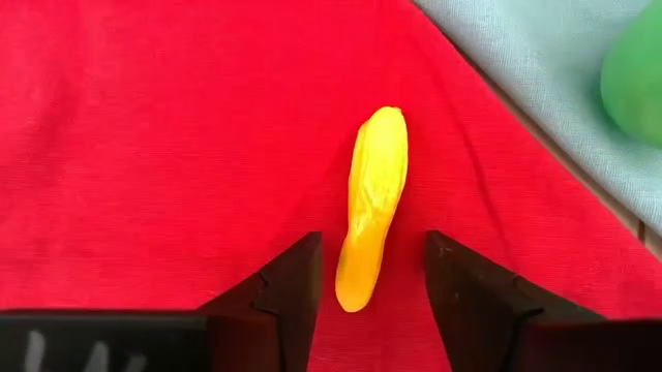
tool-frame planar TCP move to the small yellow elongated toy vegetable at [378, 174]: Right by 0.1 inches / up by 1.0 inches.
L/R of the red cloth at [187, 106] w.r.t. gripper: Left.
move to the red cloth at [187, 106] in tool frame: Left by 2.4 inches / up by 1.7 inches / forward by 0.7 inches.
